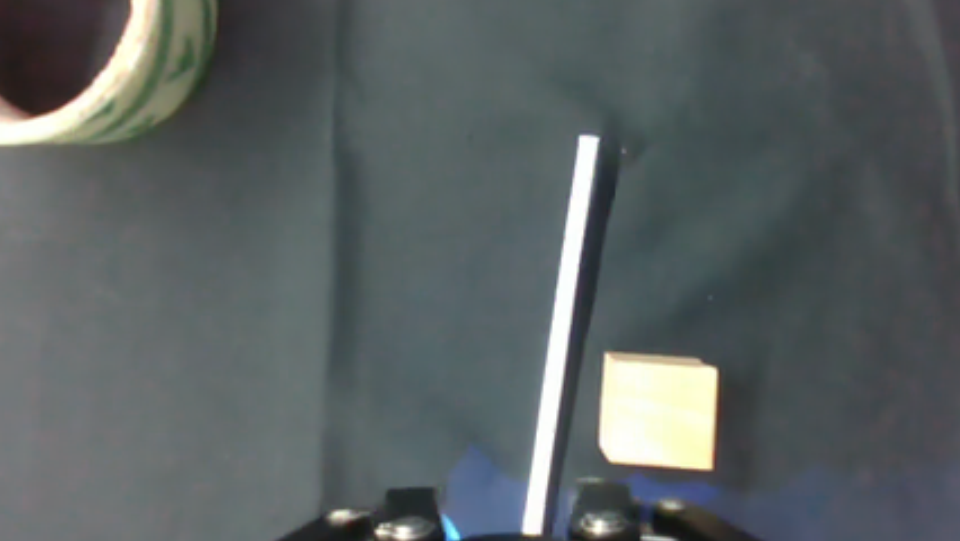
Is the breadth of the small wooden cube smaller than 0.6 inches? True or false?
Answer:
False.
